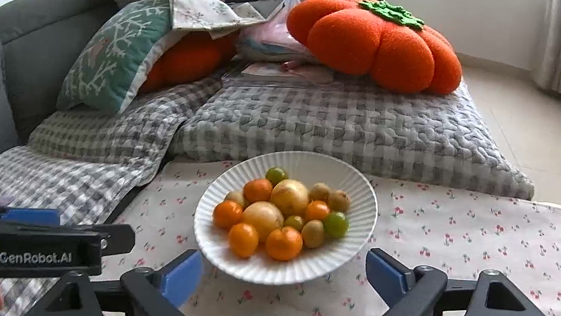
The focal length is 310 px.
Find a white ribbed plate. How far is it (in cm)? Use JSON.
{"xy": [362, 191], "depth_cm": 35.5}
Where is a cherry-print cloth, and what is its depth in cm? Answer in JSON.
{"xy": [471, 232], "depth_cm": 33.6}
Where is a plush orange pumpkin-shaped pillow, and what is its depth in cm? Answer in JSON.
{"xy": [381, 43], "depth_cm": 45.0}
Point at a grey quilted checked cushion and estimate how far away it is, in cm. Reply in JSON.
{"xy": [327, 125], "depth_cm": 44.7}
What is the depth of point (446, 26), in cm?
177.6
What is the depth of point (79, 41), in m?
0.703
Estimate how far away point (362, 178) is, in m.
0.367
